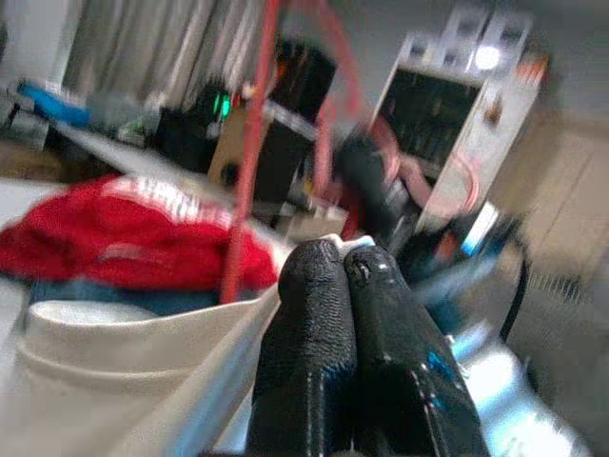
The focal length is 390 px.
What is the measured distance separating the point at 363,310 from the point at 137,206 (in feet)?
1.92

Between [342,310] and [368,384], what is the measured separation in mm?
13

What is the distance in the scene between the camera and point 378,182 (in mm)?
258

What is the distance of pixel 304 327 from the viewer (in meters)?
0.06

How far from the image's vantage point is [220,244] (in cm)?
59.8

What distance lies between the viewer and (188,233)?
23.10 inches

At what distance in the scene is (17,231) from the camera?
0.49 metres

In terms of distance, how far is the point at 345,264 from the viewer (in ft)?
0.28

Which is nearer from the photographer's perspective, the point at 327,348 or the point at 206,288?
the point at 327,348

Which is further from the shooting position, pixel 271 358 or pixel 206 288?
pixel 206 288

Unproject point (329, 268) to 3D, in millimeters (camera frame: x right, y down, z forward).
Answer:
(4, 8, 78)

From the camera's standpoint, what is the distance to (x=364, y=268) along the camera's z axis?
79 millimetres

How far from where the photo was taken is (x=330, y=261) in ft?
0.27

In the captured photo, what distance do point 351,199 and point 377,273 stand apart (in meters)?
0.19

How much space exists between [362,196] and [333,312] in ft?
0.64

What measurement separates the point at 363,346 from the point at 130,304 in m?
0.50

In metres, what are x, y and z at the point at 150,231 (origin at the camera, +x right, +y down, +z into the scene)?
(-0.234, 0.005, 0.579)

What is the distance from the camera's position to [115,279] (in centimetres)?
50.0

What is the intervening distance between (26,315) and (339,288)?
503 mm

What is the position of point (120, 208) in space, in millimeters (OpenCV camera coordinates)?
(-279, -29, 577)

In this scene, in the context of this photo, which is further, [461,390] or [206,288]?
[206,288]
